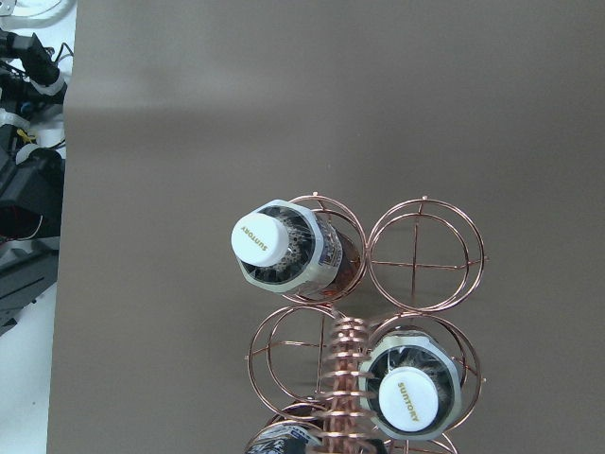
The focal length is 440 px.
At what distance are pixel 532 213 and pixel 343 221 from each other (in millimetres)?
210

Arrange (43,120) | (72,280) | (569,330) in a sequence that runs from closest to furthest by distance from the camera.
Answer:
1. (569,330)
2. (72,280)
3. (43,120)

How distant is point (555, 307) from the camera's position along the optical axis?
481 mm

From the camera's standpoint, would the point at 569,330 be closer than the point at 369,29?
Yes

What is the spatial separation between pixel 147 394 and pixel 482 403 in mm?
373

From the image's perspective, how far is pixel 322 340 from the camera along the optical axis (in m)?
0.491

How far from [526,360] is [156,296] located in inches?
16.50

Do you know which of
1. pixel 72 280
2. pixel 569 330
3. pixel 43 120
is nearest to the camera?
pixel 569 330

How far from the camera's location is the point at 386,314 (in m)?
0.490

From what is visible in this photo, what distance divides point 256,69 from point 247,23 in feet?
0.194

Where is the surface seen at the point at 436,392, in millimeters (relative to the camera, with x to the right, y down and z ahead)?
(77, 94, 254)

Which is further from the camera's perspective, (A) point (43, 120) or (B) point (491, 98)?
(A) point (43, 120)

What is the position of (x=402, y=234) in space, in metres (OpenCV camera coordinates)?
(0.112, 0.005, 0.498)

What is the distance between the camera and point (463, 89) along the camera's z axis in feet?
1.659

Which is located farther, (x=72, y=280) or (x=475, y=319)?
(x=72, y=280)

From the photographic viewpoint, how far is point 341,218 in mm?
502

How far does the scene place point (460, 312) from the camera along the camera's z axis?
0.487 meters

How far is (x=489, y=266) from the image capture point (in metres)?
0.489

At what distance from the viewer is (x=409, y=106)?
50.8cm

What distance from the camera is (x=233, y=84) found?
1.720ft

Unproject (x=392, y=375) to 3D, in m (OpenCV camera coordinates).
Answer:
(0.053, 0.087, 0.262)

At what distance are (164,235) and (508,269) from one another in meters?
0.392

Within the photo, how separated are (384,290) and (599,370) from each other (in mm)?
246
